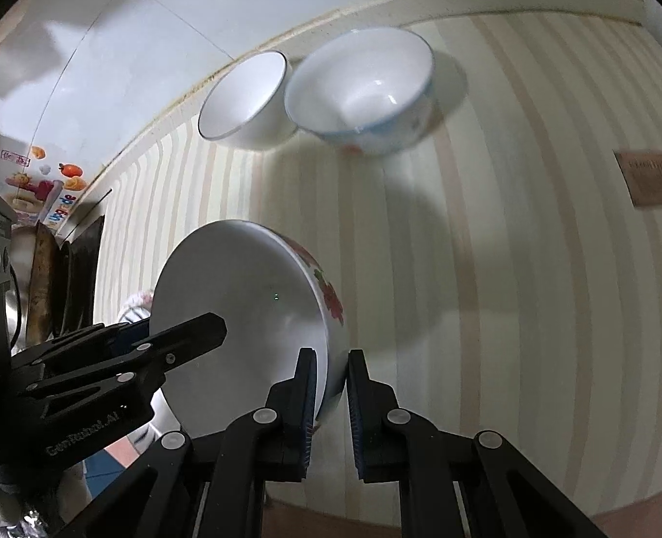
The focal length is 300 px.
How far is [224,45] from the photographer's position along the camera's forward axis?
0.279 m

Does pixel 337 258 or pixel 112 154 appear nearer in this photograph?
pixel 337 258

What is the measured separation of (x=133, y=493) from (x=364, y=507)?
0.216 metres

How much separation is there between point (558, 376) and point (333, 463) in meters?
0.183

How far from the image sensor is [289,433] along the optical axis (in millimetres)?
69

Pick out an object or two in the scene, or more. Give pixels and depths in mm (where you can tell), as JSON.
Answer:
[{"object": "blue-rimmed bowl", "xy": [360, 92], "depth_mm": 261}, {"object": "dark-rimmed bowl", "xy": [244, 101], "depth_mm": 299}, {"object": "brown label", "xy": [650, 179]}]

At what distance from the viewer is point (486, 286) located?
185mm

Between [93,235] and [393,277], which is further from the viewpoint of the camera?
[93,235]

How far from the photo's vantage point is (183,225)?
0.346 m

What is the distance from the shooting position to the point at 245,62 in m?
0.267

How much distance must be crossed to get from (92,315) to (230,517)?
64.8cm

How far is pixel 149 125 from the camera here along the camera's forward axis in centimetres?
39.4

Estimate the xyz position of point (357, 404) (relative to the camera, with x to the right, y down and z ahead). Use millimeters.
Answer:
(8, 40, 81)

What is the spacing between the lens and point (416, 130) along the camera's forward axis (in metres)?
0.218

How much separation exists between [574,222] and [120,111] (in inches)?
22.82

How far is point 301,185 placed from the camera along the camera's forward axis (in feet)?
0.886

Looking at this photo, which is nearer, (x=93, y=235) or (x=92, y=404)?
(x=92, y=404)

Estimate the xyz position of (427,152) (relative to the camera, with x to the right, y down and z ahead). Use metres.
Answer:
(0.077, -0.094, 0.221)
